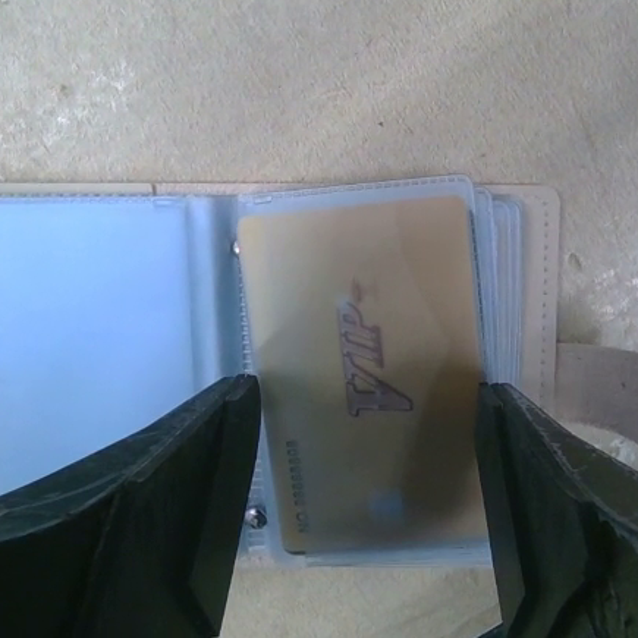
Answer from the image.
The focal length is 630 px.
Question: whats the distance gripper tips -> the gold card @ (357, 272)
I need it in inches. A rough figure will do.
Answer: 1 inch

